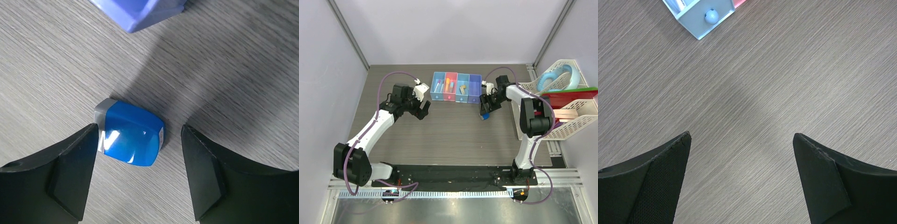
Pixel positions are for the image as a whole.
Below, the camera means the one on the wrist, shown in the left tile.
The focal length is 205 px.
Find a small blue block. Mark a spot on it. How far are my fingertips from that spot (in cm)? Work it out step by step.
Where the fingertips would meet: at (138, 128), depth ~ 14.9 cm
Small blue block: at (130, 133), depth ~ 14.6 cm
Ahead = object depth - fingertip depth = 14.6 - 14.9 = -0.3 cm
Right of the fingertips ~ -0.6 cm
Down from the fingertips ~ 0.3 cm
Straight-line distance = sqrt(ahead**2 + right**2 + down**2) = sqrt((-0.3)**2 + (-0.6)**2 + 0.3**2) = 0.7 cm
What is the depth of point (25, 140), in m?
0.239
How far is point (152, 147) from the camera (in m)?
0.146
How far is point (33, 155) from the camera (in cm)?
8.9
